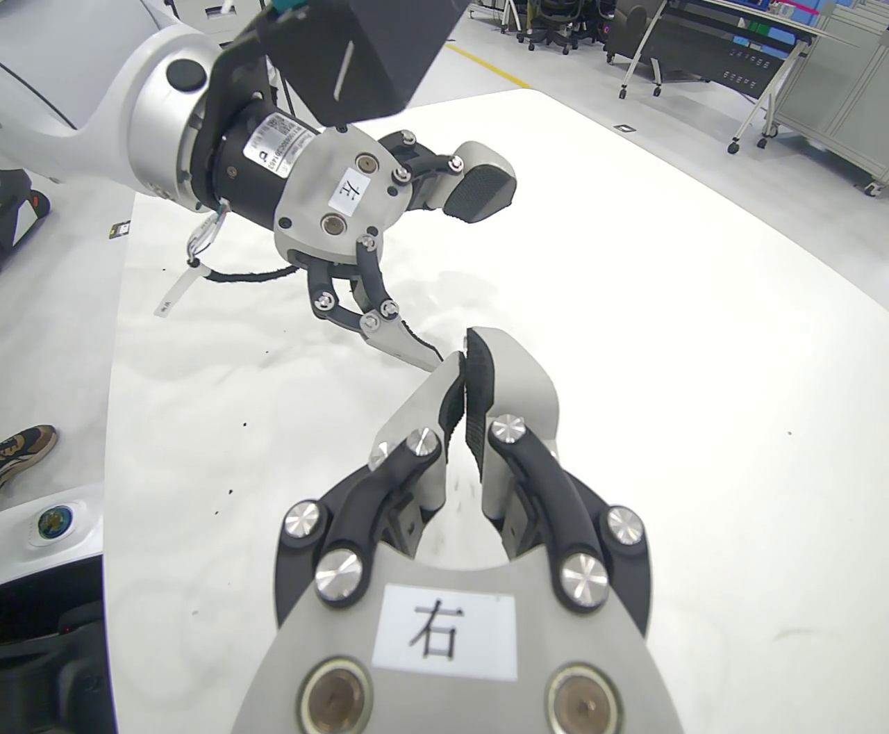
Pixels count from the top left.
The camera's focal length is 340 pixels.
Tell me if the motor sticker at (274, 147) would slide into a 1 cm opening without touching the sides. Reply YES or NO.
NO
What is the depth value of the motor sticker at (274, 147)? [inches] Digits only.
5.7
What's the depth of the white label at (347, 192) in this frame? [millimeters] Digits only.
162
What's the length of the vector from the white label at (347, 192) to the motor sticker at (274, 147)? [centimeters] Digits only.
3.6
